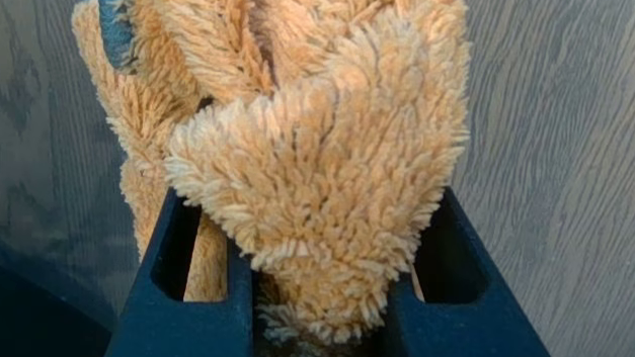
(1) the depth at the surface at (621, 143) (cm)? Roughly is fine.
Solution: Around 43 centimetres.
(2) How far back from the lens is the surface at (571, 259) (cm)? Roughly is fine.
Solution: The depth is 47 centimetres.
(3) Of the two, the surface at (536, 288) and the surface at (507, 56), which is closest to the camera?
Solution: The surface at (507, 56).
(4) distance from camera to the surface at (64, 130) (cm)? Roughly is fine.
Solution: I'd say 42 centimetres.
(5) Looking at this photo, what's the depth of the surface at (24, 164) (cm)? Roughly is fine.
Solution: It's 43 centimetres away.
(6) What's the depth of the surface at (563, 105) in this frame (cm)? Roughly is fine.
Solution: Close to 41 centimetres.
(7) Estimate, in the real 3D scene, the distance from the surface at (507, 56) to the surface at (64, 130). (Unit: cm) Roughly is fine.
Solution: approx 29 centimetres
